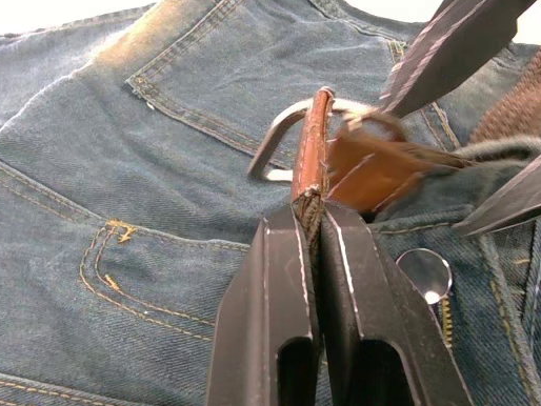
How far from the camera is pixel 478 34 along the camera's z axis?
0.387 feet

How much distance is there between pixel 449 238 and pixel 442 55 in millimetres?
56

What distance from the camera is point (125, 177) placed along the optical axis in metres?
0.222

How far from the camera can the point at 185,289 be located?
169 mm

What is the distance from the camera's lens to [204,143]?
0.240 meters

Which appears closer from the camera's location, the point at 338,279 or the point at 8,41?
the point at 338,279

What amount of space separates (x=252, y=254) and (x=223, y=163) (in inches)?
6.25

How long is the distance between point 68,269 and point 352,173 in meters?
0.134

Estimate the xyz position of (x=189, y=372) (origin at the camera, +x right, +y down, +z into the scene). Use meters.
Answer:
(-0.029, 0.060, 0.149)

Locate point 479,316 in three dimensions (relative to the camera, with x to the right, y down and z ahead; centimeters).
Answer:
(5.9, 3.2, 11.6)

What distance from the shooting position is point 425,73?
120 mm

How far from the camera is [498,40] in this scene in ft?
0.398

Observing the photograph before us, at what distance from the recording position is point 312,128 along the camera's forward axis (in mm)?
98

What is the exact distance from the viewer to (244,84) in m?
0.274

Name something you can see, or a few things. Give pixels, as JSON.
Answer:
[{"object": "buckle", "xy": [289, 141]}]

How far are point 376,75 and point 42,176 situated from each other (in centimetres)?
20.5

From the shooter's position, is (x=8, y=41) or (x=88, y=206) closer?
(x=88, y=206)

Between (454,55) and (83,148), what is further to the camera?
(83,148)
